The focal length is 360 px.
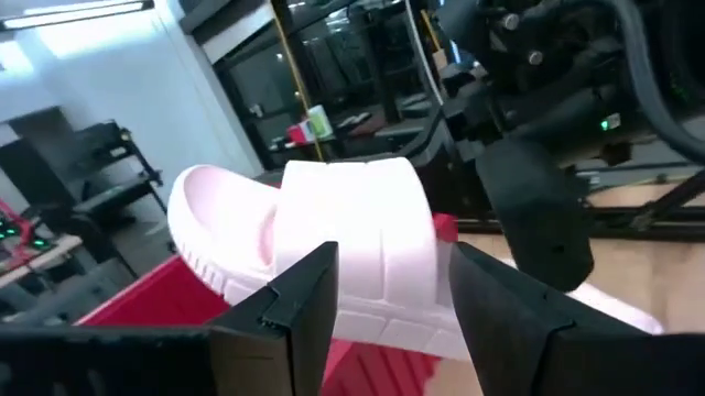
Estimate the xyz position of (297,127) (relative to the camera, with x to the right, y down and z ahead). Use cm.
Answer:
(-43.7, -56.4, 270.0)

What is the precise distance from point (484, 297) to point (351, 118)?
282.2 cm

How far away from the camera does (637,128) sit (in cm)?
16.9

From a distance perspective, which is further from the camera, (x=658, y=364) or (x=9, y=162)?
(x=9, y=162)

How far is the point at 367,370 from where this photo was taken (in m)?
0.350

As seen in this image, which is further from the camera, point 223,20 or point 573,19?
point 223,20

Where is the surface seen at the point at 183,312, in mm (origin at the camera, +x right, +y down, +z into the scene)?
(-302, 195, 620)

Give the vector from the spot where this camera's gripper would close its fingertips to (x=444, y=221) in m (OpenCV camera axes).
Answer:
(0.103, 0.007, 0.346)

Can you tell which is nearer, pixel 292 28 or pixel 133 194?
pixel 133 194

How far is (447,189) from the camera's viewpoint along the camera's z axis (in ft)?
0.684

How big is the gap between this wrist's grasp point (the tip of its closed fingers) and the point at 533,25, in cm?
13.1

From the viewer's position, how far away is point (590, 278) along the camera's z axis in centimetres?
55.6

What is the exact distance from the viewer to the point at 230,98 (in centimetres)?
517.0

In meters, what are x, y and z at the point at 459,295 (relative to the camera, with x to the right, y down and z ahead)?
(0.026, 0.023, 0.088)

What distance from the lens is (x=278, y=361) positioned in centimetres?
5.4

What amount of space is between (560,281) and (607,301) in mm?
433

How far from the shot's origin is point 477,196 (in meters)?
0.205

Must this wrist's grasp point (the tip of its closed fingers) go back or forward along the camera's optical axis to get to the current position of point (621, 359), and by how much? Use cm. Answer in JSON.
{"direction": "back", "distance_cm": 6.7}

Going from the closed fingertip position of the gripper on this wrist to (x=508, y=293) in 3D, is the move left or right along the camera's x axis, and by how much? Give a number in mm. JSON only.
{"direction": "right", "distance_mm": 22}

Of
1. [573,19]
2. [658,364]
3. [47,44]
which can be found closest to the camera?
[658,364]

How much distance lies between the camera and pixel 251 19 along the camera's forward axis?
4.379 metres

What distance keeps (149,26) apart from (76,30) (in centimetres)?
74.5

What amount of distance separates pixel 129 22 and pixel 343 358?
16.473 ft

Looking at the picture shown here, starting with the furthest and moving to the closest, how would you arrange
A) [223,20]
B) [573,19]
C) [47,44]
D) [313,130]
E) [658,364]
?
[223,20], [47,44], [313,130], [573,19], [658,364]

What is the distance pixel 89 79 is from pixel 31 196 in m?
1.516

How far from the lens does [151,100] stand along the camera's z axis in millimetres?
4327

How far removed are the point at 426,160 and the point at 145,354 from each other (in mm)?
187
